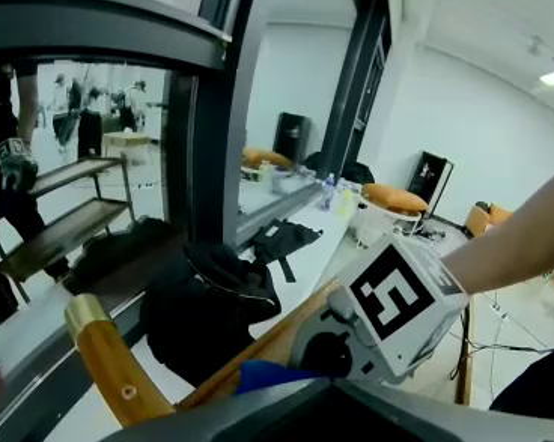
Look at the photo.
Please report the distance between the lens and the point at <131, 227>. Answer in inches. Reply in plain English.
Along the camera's viewing axis, the point at <131, 227> is 28.5 in out.

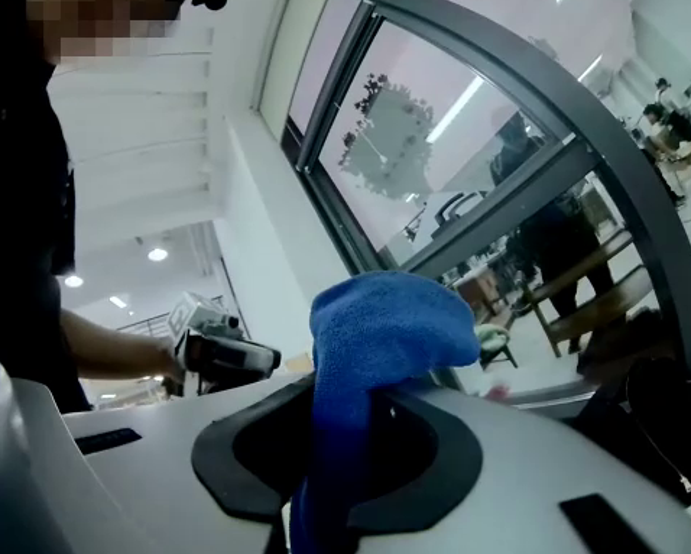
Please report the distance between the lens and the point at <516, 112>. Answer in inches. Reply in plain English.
Along the camera's viewing axis, the point at <516, 112> is 14.9 in out.

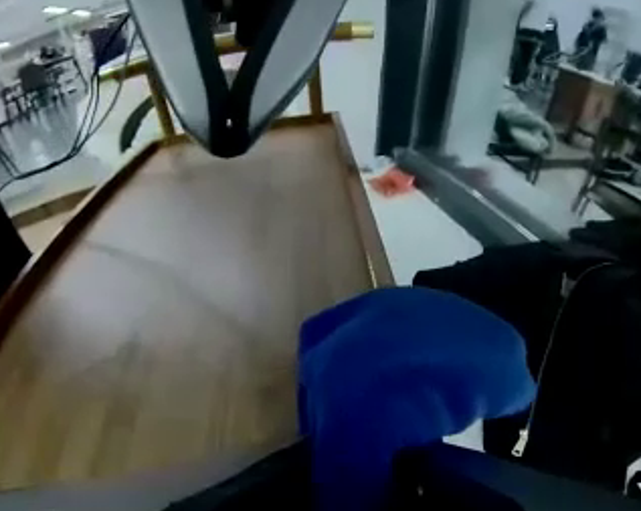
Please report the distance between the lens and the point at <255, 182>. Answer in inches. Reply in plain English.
Along the camera's viewing axis, the point at <255, 182> is 12.1 in out.

